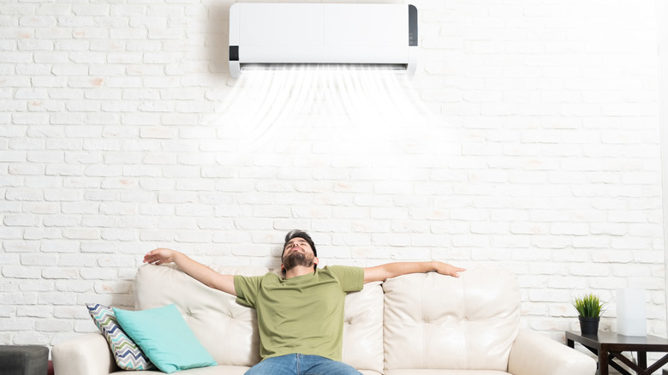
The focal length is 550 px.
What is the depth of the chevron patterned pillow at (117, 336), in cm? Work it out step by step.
Edge pixels: (91, 303), (139, 370)
Real span ≈ 36.0 cm
Span in pixels = √((139 - 91)² + (370 - 303)²) = 82 px
Distance = focal length × real span / span in pixels = 550 × 36.0 / 82 = 241.5 cm
